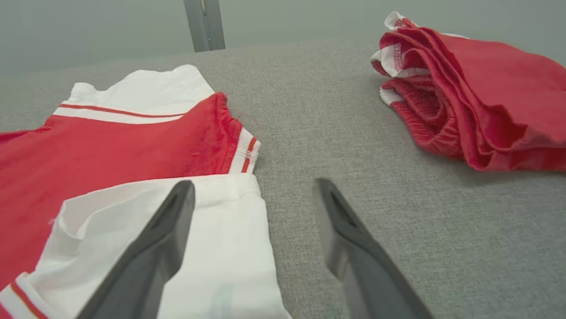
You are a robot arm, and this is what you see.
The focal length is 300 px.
depth check: the spot at x=476, y=288 vs the spot at x=399, y=118, which is farther
Format: JSON
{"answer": "spot at x=399, y=118"}
How far is the folded white sleeve at x=212, y=275 from the spot at x=535, y=168 (meters)? Format: JSON
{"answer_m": 0.219}
Find the distance between the folded white sleeve at x=212, y=275 and the camera. (Unit: meters) Format: JSON
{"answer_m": 0.148}
Camera-wise, the spot at x=535, y=168 or the spot at x=234, y=266, which is closer? Format: JSON
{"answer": "spot at x=234, y=266"}
